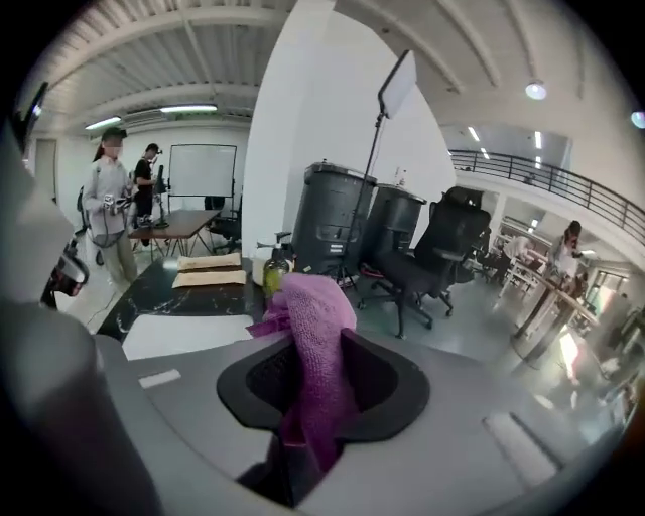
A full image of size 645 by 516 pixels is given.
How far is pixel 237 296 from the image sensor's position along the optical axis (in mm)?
357

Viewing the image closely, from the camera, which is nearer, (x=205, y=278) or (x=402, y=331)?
(x=205, y=278)

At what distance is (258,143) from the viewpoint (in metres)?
0.65

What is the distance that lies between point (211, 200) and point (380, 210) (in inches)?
106.98

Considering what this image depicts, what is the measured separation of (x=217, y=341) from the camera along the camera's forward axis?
24.5 cm

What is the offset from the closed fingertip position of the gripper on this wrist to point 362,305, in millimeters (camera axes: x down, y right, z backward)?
(380, 329, -1104)

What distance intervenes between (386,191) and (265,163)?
1.25 m

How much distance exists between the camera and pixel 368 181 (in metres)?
1.08

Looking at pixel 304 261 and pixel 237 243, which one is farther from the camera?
pixel 237 243

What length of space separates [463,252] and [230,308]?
128.4cm

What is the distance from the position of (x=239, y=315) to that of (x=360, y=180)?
3.688 feet

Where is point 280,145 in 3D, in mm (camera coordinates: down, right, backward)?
(-576, -228, -693)

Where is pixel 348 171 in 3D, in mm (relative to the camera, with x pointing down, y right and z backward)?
(-561, 167, -957)

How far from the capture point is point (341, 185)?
3.434ft

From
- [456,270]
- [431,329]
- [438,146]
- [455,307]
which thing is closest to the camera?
[456,270]

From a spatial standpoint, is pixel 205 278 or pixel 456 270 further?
pixel 456 270

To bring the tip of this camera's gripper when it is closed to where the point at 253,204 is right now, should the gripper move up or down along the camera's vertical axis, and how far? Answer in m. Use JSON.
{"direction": "up", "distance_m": 0.330}

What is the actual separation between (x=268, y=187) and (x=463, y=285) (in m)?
2.95

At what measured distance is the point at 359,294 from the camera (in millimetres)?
1371

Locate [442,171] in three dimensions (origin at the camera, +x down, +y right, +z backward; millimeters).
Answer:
(-1515, 2195, -2173)

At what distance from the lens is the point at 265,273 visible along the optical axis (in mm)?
320

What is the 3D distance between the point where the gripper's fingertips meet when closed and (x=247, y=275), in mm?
411

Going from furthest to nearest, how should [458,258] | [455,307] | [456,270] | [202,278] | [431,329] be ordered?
1. [455,307]
2. [431,329]
3. [456,270]
4. [458,258]
5. [202,278]

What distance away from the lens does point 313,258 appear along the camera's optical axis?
1244mm

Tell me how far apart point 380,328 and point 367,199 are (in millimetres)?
1009

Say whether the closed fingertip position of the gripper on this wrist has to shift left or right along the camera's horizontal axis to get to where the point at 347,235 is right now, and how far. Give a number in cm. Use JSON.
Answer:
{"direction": "right", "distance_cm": 20.0}

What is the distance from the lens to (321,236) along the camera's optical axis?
1176 mm
